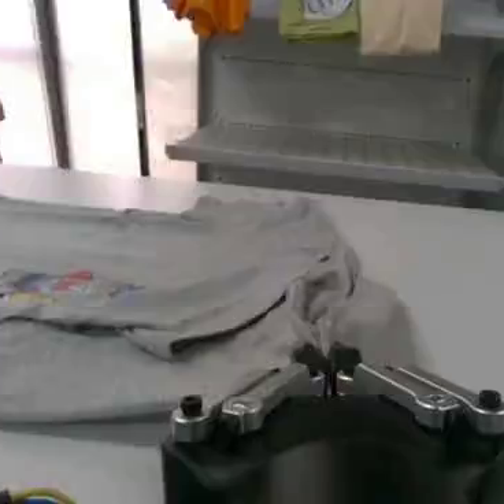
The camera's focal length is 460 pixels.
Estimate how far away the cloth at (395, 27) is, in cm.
106.2
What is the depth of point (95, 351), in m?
0.299
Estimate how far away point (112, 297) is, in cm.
35.8
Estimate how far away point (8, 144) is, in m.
1.930
